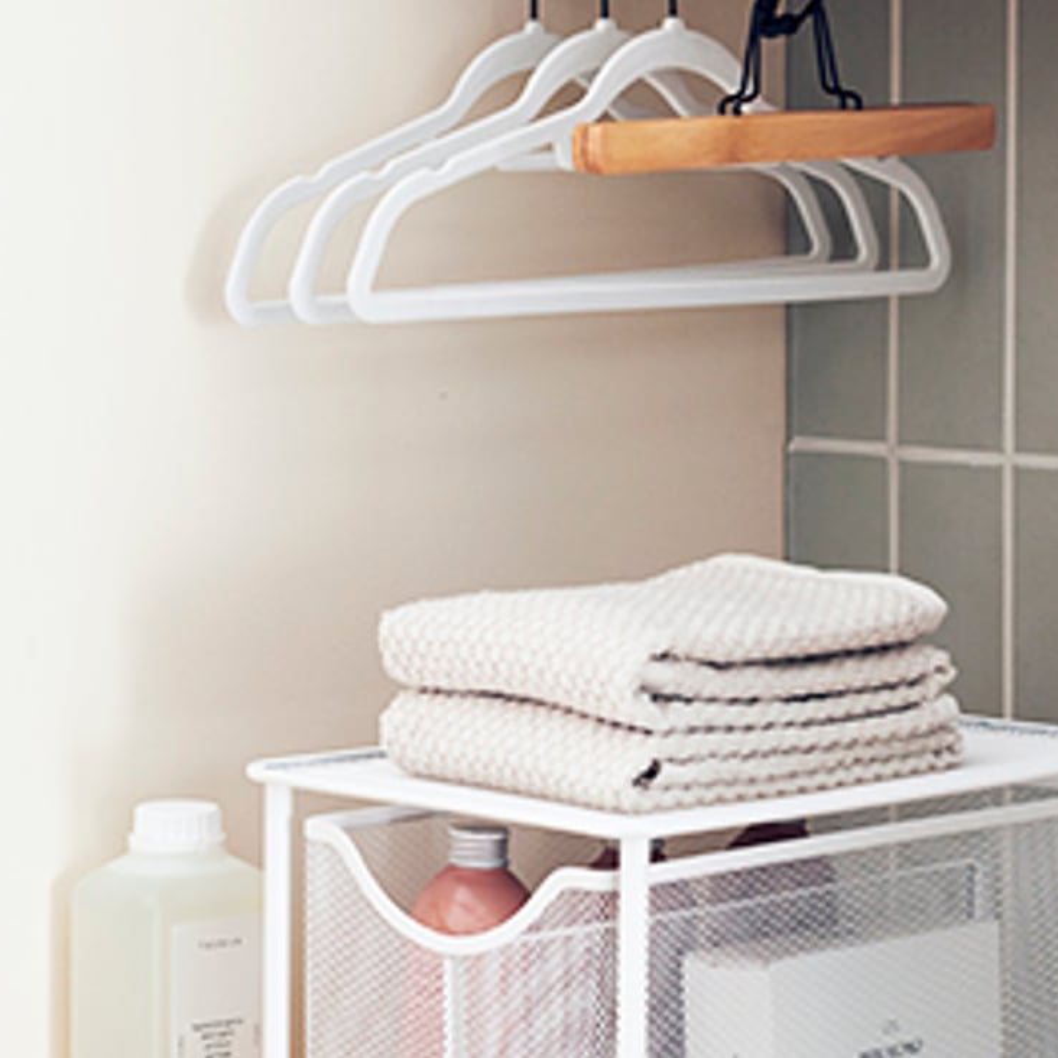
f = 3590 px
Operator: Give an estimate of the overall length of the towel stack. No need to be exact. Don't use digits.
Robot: thirty-five centimetres
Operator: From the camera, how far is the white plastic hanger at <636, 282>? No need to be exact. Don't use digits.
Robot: two hundred forty-seven centimetres
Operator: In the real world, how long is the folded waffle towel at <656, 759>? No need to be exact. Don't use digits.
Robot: thirty-five centimetres
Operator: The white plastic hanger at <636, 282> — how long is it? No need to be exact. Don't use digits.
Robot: thirty-nine centimetres
